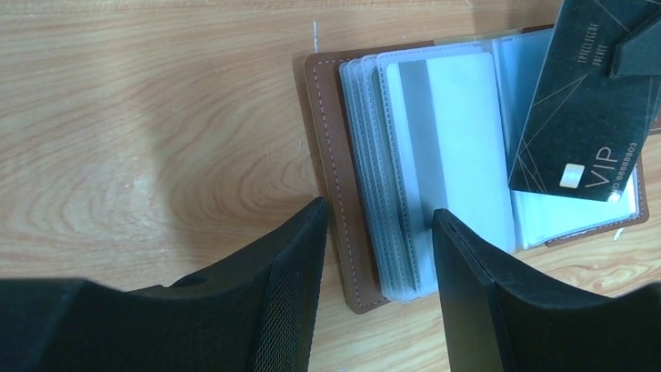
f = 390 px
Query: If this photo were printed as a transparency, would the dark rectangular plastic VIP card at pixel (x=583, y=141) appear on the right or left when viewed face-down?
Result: Left
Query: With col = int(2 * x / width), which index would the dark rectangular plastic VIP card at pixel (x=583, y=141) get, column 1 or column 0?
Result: Column 1
